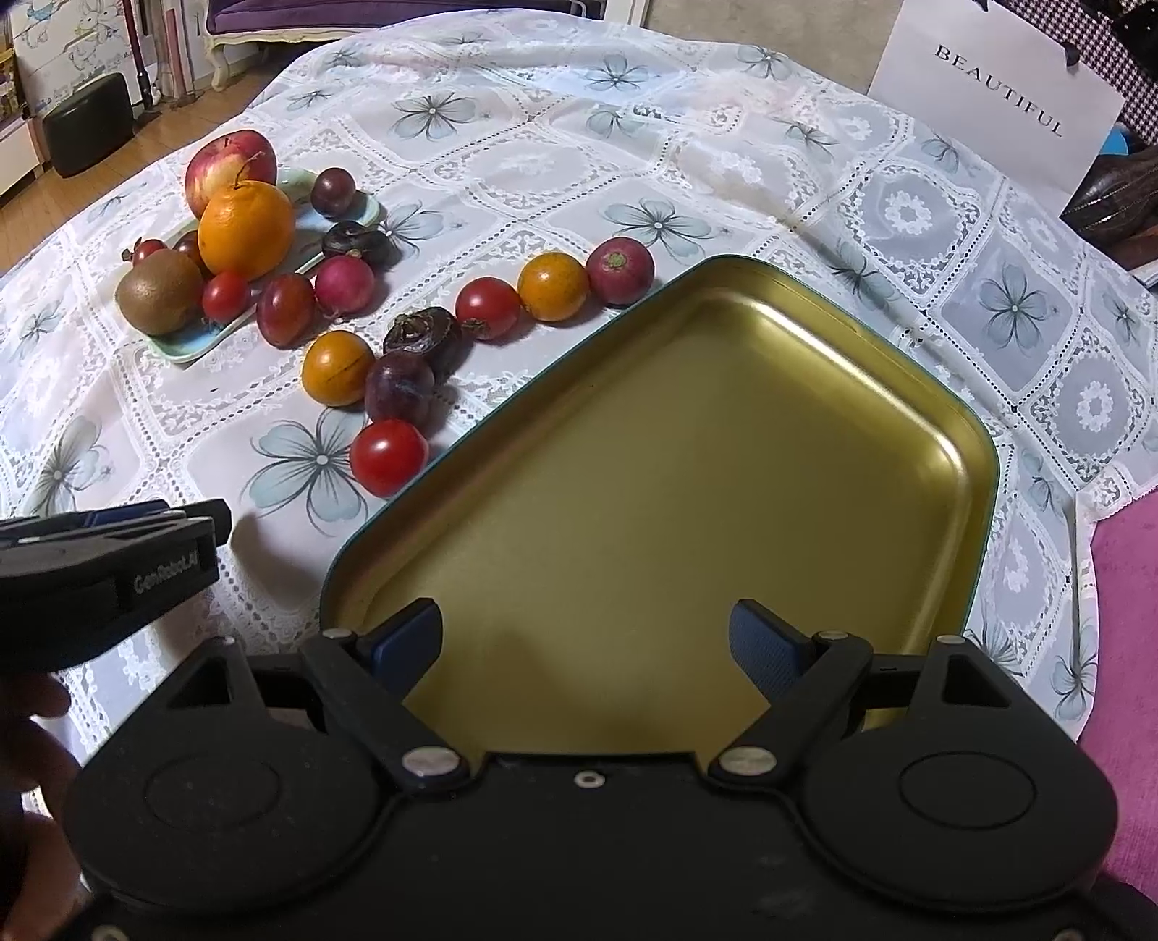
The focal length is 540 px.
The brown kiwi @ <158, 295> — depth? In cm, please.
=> Approximately 23 centimeters.
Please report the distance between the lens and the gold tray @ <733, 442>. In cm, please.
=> Approximately 26 centimeters.
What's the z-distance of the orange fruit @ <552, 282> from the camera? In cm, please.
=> Approximately 26 centimeters.
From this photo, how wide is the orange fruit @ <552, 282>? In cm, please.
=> Approximately 4 centimeters.
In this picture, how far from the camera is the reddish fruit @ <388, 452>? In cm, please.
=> Approximately 21 centimeters.
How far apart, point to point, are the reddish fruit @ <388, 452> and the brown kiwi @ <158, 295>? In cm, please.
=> Approximately 20 centimeters.
